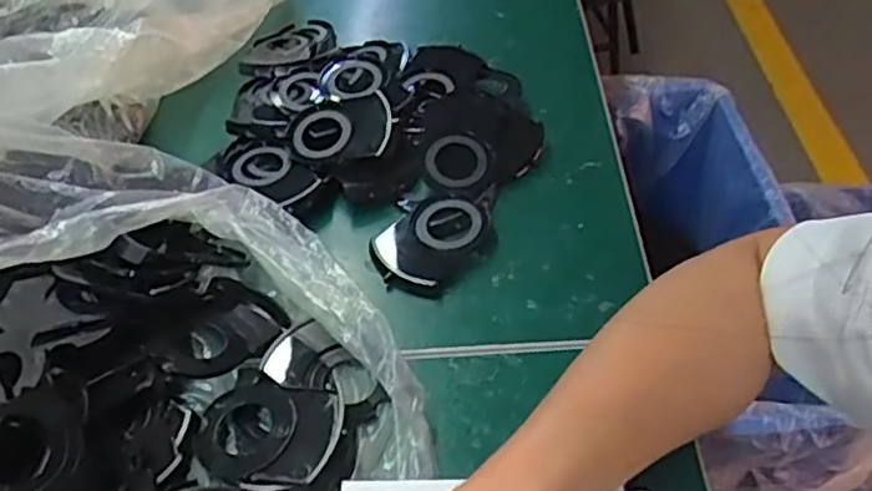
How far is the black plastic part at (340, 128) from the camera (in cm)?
55.4
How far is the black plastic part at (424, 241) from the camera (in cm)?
49.8
